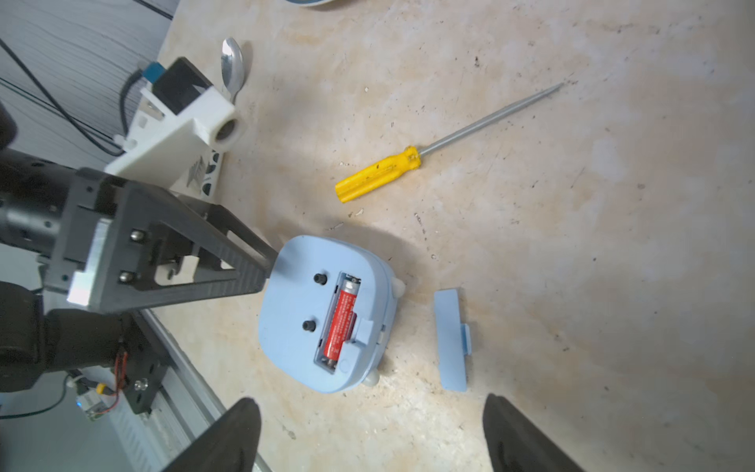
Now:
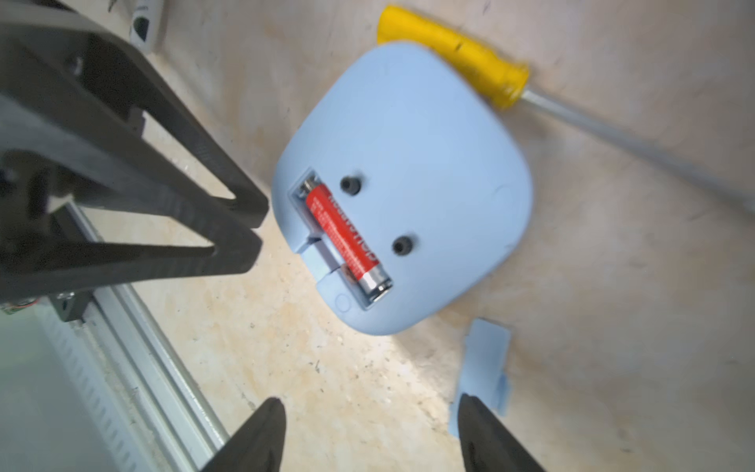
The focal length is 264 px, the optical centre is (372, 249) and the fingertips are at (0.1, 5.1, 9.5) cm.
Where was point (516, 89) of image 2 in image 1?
[415, 155]
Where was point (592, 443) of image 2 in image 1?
[542, 354]
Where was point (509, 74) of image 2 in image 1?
[407, 153]
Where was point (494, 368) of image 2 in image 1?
[456, 322]
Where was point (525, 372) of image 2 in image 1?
[479, 317]
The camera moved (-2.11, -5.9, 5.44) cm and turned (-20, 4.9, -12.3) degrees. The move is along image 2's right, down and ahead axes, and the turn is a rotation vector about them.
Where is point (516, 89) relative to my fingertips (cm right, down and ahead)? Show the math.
Match in image 1: (415, 155)
Lens distortion: small
Corrected for the turn = (415, 155) rotated by (20, -4.9, 12.3) degrees = (432, 47)
Disparity in x = 432 - 516 = -84 px
Pixels from centre = 432 - 372 = 60 px
Depth = (focal length * move right - pixels from centre * move ahead) / disparity = (264 * (-2.11) - 60 * 5.44) / (-84) = (-557.04 - 326.4) / (-84) = -883.44 / (-84) = 10.5 cm
Right of the camera ≈ 5.7 cm
Down from the camera ≈ -6.0 cm
Offset = (right, down, depth) - fingertips = (5.7, -6.0, 10.5) - (0.1, 5.1, 9.5) = (5.6, -11.1, 1.0) cm
Would closing now pinch that exact spot? no
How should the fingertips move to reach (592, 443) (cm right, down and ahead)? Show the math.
Match in image 1: (542, 354)
Lens distortion: small
Corrected for the turn = (542, 354) rotated by (20, -4.9, 12.3) degrees = (485, 282)
Disparity in y = 282 - 443 = -161 px
Pixels from centre = 282 - 249 = 33 px
Depth = (focal length * move down - pixels from centre * move ahead) / disparity = (264 * (-5.9) - 33 * 5.44) / (-161) = (-1557.6 - 179.52) / (-161) = -1737.12 / (-161) = 10.8 cm
Right of the camera ≈ 9.1 cm
Down from the camera ≈ 7.4 cm
Offset = (right, down, depth) - fingertips = (9.1, 7.4, 10.8) - (0.1, 5.1, 9.5) = (9.0, 2.3, 1.3) cm
Would closing now pinch that exact spot? no
